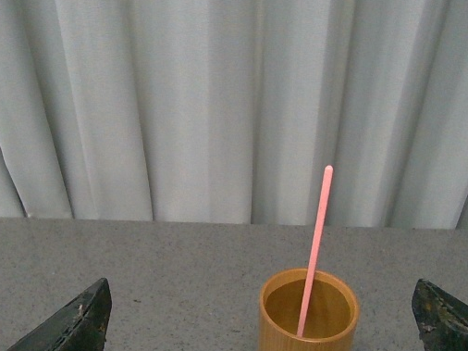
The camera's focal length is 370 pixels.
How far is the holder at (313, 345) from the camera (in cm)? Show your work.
Actual span ≈ 7.3 cm
Opposite edges: (259, 344), (351, 347)
Span in pixels = √((351 - 259)² + (347 - 344)²) = 92 px
Depth = focal length × actual span / span in pixels = 370 × 7.3 / 92 = 29.4 cm
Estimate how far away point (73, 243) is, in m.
0.582
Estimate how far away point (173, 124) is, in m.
0.559
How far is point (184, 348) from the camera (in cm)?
41.4
